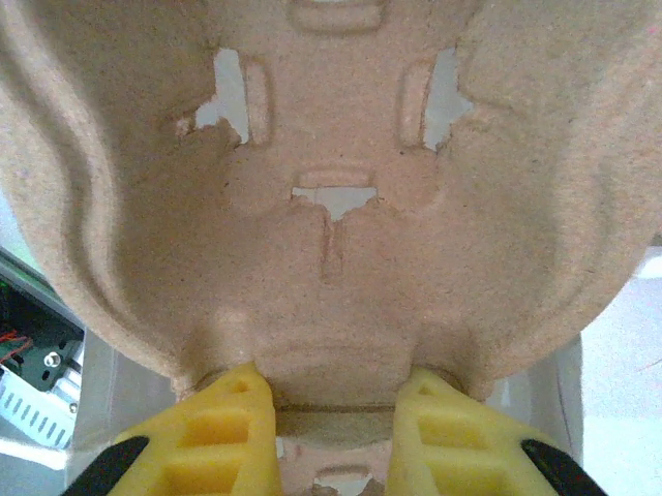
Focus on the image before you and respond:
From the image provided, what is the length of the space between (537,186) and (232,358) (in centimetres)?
7.3

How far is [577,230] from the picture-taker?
69mm

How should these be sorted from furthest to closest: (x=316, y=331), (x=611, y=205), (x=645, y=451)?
(x=645, y=451)
(x=316, y=331)
(x=611, y=205)

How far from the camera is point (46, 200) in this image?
6.4 cm

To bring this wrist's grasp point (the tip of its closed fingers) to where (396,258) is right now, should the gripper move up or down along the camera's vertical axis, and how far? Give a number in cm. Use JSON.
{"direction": "up", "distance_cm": 3.1}

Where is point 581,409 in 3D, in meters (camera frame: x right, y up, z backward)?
(0.208, -0.133, -0.331)

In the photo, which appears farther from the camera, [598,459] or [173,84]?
[598,459]

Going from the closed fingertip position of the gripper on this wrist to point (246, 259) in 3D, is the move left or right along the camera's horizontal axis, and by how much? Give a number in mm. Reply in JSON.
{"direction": "left", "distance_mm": 21}

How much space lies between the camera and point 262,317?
0.089 meters

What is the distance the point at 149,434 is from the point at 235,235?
1.90 inches

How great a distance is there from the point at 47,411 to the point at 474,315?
1.518ft

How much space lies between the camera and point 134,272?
0.080 metres

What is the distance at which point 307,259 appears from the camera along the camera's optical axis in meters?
0.097

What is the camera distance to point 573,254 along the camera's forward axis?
0.233ft

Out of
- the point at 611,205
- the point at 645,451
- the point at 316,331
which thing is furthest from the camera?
the point at 645,451

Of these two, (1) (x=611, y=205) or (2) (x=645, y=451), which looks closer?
(1) (x=611, y=205)

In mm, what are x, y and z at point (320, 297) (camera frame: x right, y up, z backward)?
(-2, -11, -91)

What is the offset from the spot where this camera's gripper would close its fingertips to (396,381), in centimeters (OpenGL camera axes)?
(1.3, 0.5, 0.6)

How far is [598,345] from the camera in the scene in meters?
0.331

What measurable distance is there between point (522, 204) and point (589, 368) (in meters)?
0.329

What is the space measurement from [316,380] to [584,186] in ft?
0.202

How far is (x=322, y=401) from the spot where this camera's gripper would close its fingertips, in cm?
0.7

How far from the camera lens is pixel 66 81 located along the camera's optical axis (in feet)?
0.190

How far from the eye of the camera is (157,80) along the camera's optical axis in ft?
0.245

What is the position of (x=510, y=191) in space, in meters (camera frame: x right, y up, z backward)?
(0.035, 0.011, -0.078)

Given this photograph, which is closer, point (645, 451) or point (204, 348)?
point (204, 348)
